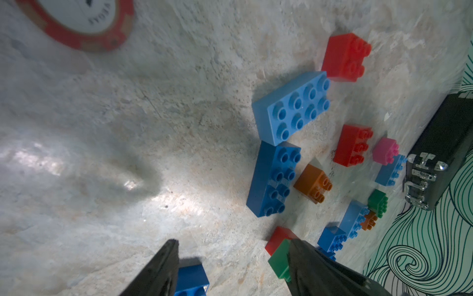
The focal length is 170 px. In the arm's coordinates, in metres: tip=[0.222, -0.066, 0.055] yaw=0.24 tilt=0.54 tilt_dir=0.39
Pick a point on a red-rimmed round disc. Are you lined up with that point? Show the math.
Red-rimmed round disc: at (76, 22)
Where the gripper would land: (202, 196)
Offset right in the picture ~ -0.049 m
Offset up in the picture ~ 0.103 m
Picture right, in the arm's axes = (cos(yaw), sin(yaw)) = (cos(0.24), sin(0.24)) = (0.971, 0.238)
Picture up, in the arm's axes = (-sin(yaw), cos(yaw)) = (-0.238, 0.971)
Move = offset right * picture right + offset up * picture up = -0.049 * (0.971, 0.238) + 0.103 * (-0.238, 0.971) = (-0.072, 0.088) m
New position = tip + move = (0.222, -0.066) + (-0.072, 0.088) = (0.150, 0.022) m
Distance to move = sqrt((-0.072)**2 + 0.088**2) = 0.114 m
Lined up (within 0.02 m)? 0.114 >= 0.02, so no
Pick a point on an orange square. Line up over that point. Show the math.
Orange square: at (312, 183)
Where the gripper would land: (202, 196)
Offset right in the picture ~ 0.123 m
Offset up in the picture ~ -0.020 m, ignoring height (the point only appears above the landing spot because of the viewpoint)
Picture right, in the arm's axes = (cos(yaw), sin(yaw)) = (cos(0.24), sin(0.24)) = (0.971, 0.238)
Picture up, in the arm's axes = (-sin(yaw), cos(yaw)) = (-0.238, 0.971)
Move = offset right * picture right + offset up * picture up = 0.123 * (0.971, 0.238) + (-0.020) * (-0.238, 0.971) = (0.124, 0.010) m
New position = tip + move = (0.222, -0.066) + (0.124, 0.010) = (0.346, -0.056) m
Distance to move = sqrt(0.124**2 + 0.010**2) = 0.124 m
Already lined up (within 0.02 m)? 0.124 >= 0.02, so no
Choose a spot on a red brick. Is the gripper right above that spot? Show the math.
Red brick: at (278, 238)
Where the gripper would land: (202, 196)
Offset right in the picture ~ 0.089 m
Offset up in the picture ~ -0.088 m
Picture right, in the arm's axes = (cos(yaw), sin(yaw)) = (cos(0.24), sin(0.24)) = (0.971, 0.238)
Picture up, in the arm's axes = (-sin(yaw), cos(yaw)) = (-0.238, 0.971)
Move = offset right * picture right + offset up * picture up = 0.089 * (0.971, 0.238) + (-0.088) * (-0.238, 0.971) = (0.107, -0.064) m
New position = tip + move = (0.222, -0.066) + (0.107, -0.064) = (0.329, -0.130) m
Distance to move = sqrt(0.107**2 + (-0.064)**2) = 0.125 m
Lined up (within 0.02 m)? 0.125 >= 0.02, so no
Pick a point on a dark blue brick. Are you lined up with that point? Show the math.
Dark blue brick: at (192, 279)
Where the gripper would land: (202, 196)
Offset right in the picture ~ -0.019 m
Offset up in the picture ~ -0.068 m
Picture right, in the arm's axes = (cos(yaw), sin(yaw)) = (cos(0.24), sin(0.24)) = (0.971, 0.238)
Picture up, in the arm's axes = (-sin(yaw), cos(yaw)) = (-0.238, 0.971)
Move = offset right * picture right + offset up * picture up = -0.019 * (0.971, 0.238) + (-0.068) * (-0.238, 0.971) = (-0.002, -0.071) m
New position = tip + move = (0.222, -0.066) + (-0.002, -0.071) = (0.220, -0.137) m
Distance to move = sqrt((-0.002)**2 + (-0.071)**2) = 0.071 m
Lined up (within 0.02 m)? 0.071 >= 0.02, so no
